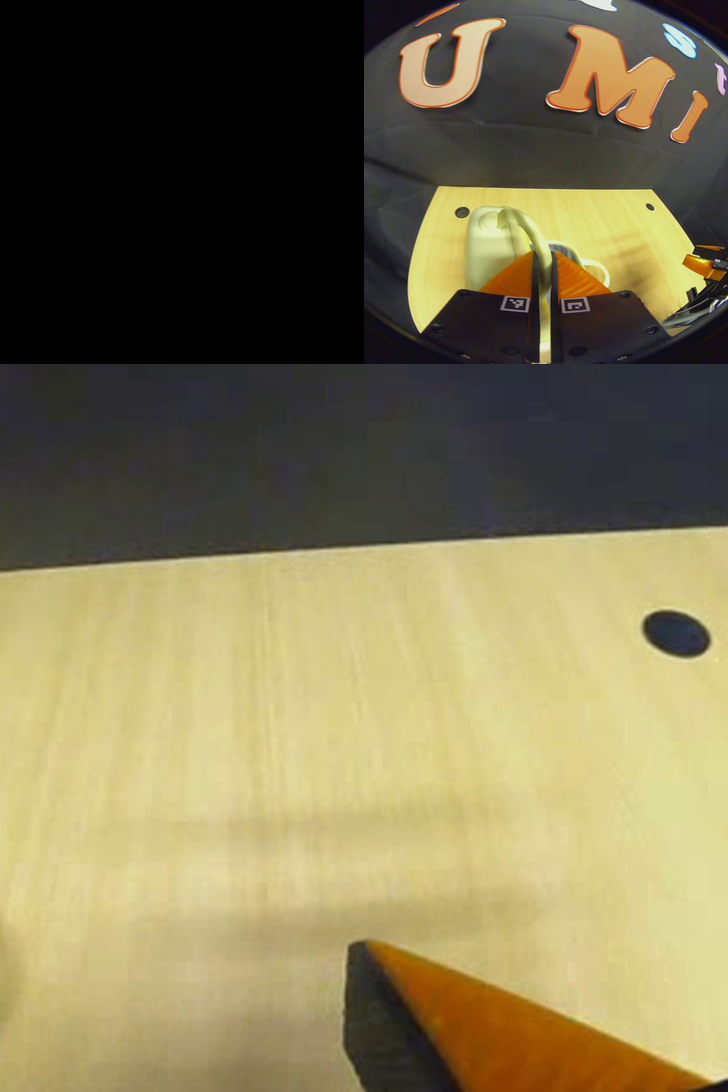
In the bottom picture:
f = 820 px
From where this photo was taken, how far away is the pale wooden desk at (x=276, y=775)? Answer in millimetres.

Maybe 495mm.

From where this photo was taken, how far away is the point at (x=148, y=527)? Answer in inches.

23.6in or so.

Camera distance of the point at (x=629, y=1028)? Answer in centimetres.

That's 37.9cm.

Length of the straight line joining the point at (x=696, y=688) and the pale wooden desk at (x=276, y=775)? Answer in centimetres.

About 30.9cm.

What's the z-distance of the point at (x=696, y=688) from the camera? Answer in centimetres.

Approximately 55.5cm.

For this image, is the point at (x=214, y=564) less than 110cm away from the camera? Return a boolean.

True

